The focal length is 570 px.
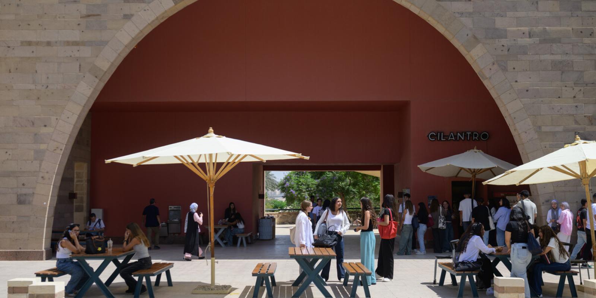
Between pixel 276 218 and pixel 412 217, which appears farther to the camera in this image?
pixel 276 218

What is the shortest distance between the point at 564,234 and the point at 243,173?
353 inches

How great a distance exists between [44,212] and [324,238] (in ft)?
21.9

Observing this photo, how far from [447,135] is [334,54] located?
3.65 metres

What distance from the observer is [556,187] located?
38.4 feet

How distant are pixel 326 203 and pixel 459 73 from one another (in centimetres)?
496

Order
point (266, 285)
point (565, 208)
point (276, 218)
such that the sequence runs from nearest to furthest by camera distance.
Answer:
point (266, 285)
point (565, 208)
point (276, 218)

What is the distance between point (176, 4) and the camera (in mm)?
11930

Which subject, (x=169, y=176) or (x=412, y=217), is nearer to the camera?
(x=412, y=217)

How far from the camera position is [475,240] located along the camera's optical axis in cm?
774

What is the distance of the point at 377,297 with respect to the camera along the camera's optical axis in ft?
25.0

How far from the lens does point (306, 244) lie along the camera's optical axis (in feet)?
27.5

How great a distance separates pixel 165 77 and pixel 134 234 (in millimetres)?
7833

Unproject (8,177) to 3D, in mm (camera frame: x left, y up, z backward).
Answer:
(6084, -599, -12047)

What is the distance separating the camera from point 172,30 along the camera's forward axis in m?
15.4

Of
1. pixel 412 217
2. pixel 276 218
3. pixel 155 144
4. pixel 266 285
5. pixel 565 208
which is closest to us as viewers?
pixel 266 285

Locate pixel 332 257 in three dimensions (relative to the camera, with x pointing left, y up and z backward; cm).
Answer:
(-44, -140, -741)

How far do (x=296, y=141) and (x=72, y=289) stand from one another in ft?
31.4

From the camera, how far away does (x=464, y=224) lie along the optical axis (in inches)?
527

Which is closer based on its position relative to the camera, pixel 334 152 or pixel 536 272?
pixel 536 272

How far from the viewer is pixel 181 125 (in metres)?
16.6

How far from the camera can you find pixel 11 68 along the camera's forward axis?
484 inches

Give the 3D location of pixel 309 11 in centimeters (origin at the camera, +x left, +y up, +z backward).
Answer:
(-31, 368, -1532)
